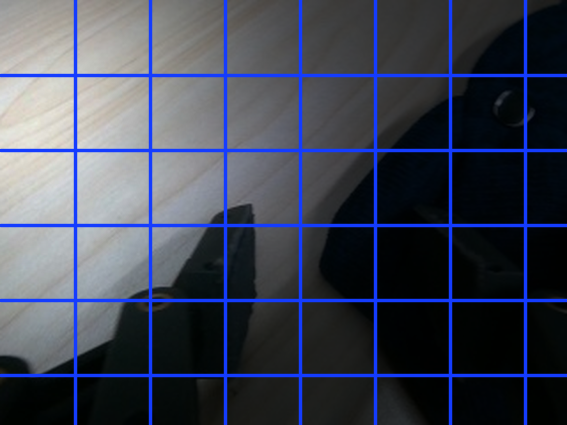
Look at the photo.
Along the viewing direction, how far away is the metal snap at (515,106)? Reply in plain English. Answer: The metal snap at (515,106) lies at roughly 10.3 cm from the camera.
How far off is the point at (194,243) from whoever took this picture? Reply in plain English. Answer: From where the picture was taken, the point at (194,243) is about 11.3 cm away.
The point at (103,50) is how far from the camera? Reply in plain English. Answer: Seen from the camera, the point at (103,50) lies at a depth of 13.3 cm.
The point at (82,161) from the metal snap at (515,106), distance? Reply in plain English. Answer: The direct distance between the point at (82,161) and the metal snap at (515,106) works out to 12.6 cm.
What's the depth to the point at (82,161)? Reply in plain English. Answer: From the lens, the point at (82,161) is about 11.8 cm away.
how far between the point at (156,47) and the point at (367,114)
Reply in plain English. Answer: A string stretched from the point at (156,47) to the point at (367,114) would measure 7.8 cm.
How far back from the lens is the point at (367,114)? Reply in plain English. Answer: The distance from the camera to the point at (367,114) is 13.7 cm.
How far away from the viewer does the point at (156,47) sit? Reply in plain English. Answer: The estimated depth of the point at (156,47) from the camera is 13.6 cm.
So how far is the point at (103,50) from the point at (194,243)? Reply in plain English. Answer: The Euclidean distance from the point at (103,50) to the point at (194,243) measures 7.6 cm.
